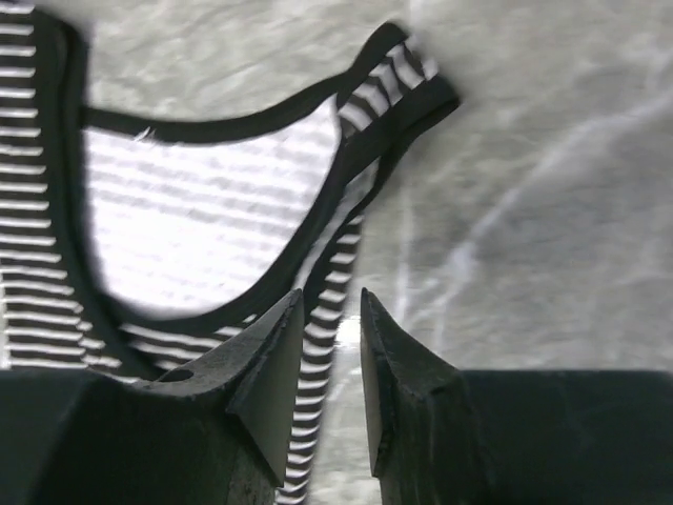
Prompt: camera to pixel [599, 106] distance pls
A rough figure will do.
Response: 17 centimeters

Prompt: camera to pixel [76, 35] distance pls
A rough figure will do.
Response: 20 centimeters

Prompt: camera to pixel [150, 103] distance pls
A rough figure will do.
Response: 20 centimeters

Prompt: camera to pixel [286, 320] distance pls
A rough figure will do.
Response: 11 centimeters

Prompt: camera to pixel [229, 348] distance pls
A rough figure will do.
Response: 9 centimeters

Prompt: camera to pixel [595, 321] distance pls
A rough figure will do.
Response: 19 centimeters

